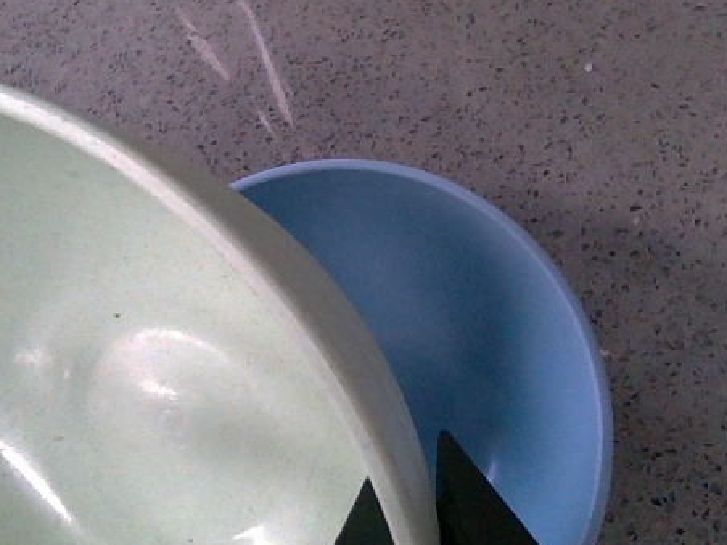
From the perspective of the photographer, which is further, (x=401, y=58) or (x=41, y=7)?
(x=41, y=7)

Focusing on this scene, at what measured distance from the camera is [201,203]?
0.066 metres

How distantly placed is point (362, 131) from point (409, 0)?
6.0cm

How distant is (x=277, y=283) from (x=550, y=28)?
0.211 m

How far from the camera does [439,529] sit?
7.8 centimetres

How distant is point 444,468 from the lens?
0.088 m

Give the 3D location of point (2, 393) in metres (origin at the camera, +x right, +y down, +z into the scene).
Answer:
(-0.078, 0.026, 0.135)

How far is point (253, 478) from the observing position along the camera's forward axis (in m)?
0.128

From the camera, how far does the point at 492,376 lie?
18.0 cm

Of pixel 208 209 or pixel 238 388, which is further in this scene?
pixel 238 388

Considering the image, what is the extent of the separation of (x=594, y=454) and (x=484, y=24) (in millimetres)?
172

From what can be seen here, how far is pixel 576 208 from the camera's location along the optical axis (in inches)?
8.43

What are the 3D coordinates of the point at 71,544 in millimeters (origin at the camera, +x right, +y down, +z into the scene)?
(-65, 60, 136)

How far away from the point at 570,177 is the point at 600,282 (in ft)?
0.125

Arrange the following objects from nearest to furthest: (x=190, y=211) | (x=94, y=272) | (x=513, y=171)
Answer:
(x=190, y=211)
(x=94, y=272)
(x=513, y=171)

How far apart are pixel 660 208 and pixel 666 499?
90mm

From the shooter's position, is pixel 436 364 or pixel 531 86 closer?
pixel 436 364

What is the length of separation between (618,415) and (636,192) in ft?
0.241

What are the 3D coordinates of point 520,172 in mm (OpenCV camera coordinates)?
(54, -34, 222)

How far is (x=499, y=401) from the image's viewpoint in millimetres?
178

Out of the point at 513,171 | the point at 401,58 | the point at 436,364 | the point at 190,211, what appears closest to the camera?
the point at 190,211

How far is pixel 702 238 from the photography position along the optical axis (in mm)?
202

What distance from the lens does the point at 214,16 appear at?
277 mm
